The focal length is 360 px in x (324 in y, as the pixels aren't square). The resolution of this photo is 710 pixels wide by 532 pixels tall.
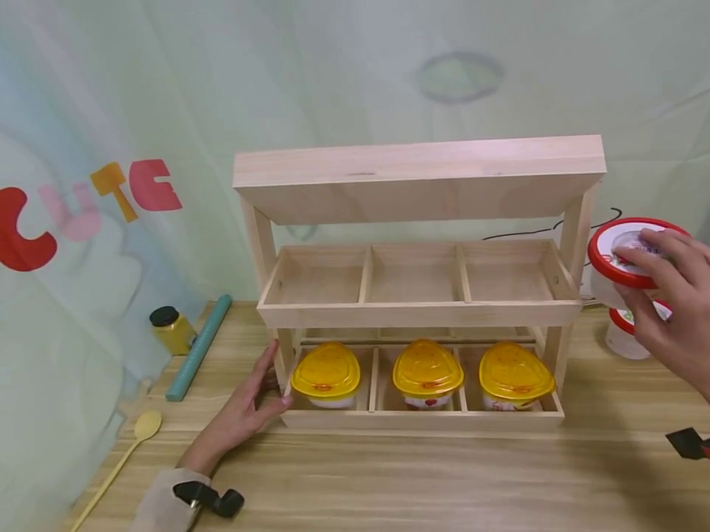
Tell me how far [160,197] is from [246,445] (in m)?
0.45

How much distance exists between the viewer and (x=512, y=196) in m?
0.43

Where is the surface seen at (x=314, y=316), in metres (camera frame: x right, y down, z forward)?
(-0.049, 0.069, 0.454)

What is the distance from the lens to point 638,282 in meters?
0.34

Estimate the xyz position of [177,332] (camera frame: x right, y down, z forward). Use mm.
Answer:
(-307, 129, 653)

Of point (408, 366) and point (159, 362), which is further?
point (159, 362)

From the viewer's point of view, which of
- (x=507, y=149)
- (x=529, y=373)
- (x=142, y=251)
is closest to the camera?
(x=507, y=149)

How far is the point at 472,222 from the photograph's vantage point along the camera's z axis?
628mm

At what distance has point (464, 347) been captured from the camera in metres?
0.58

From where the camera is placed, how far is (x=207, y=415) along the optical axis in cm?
58.5

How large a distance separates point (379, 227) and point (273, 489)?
0.46 meters

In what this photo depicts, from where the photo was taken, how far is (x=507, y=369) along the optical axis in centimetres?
47.5

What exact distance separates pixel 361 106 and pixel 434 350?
39.0 cm

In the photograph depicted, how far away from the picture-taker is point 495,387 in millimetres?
459

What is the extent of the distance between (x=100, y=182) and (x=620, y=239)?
665mm

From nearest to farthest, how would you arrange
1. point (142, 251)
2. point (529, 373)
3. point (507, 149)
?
point (507, 149)
point (529, 373)
point (142, 251)

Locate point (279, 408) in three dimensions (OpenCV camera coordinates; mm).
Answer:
(-104, 220, 511)

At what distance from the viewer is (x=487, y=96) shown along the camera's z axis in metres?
0.48

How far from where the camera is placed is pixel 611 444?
18.06 inches

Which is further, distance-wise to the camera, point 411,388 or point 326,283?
point 326,283

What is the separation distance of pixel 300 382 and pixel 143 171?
439 millimetres

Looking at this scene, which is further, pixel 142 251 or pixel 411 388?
pixel 142 251

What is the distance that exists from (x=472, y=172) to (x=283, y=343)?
377mm
